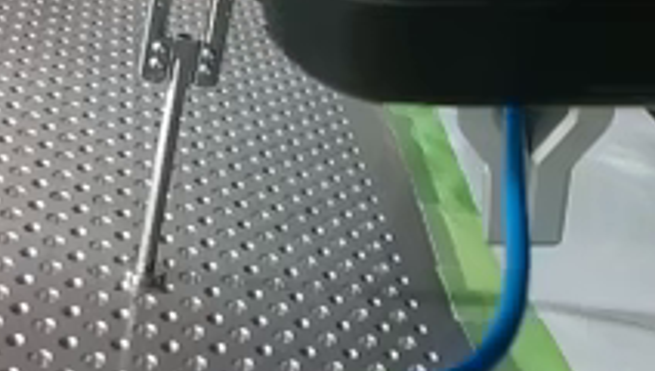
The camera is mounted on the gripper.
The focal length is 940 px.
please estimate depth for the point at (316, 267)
48.9 centimetres
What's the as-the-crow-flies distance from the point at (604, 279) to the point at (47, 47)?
38.5 centimetres
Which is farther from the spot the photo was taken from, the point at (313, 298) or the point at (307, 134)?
The point at (307, 134)
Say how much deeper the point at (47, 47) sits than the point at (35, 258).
19.1 centimetres
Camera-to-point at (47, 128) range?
55.3 centimetres
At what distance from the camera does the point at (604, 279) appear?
55.4 centimetres
